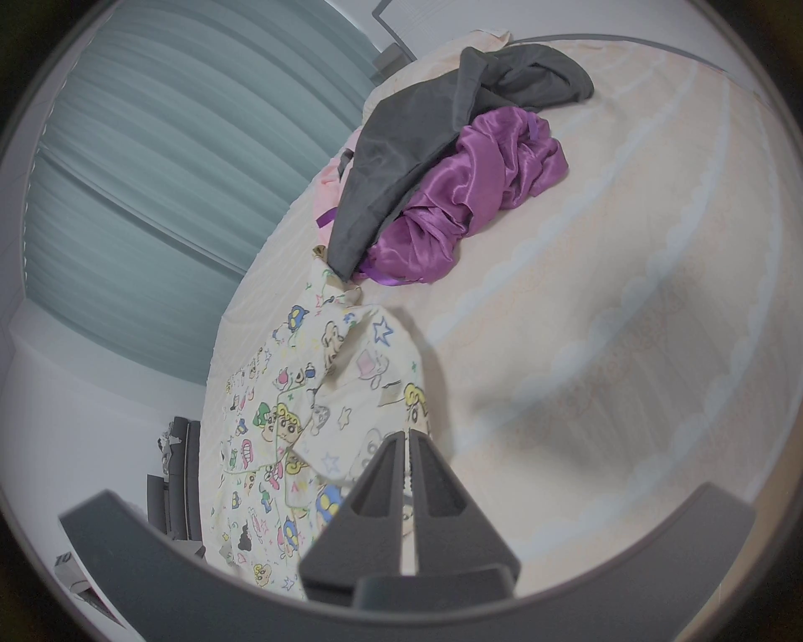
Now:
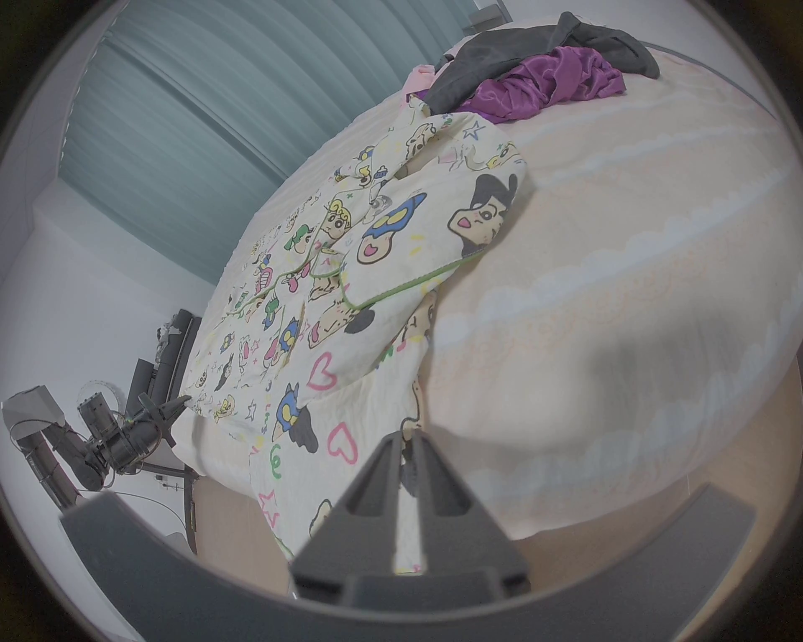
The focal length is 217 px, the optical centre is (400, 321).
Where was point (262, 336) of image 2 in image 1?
[267, 518]
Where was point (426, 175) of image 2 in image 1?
[351, 389]
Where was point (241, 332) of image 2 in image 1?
[245, 500]
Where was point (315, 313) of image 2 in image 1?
[304, 524]
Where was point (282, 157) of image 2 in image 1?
[231, 252]
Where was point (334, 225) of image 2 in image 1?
[287, 430]
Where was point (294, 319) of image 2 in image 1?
[288, 518]
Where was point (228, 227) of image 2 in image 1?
[200, 328]
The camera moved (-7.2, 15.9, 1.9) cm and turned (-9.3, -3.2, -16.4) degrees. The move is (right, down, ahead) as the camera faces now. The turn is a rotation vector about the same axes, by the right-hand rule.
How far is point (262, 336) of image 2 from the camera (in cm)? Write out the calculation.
Match in image 1: (267, 518)
Lens distortion: too large to triangulate
Depth ≈ 23.7 cm
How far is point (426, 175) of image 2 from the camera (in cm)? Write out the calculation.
Match in image 1: (351, 389)
Lens distortion: too large to triangulate
Depth ≈ 18.9 cm
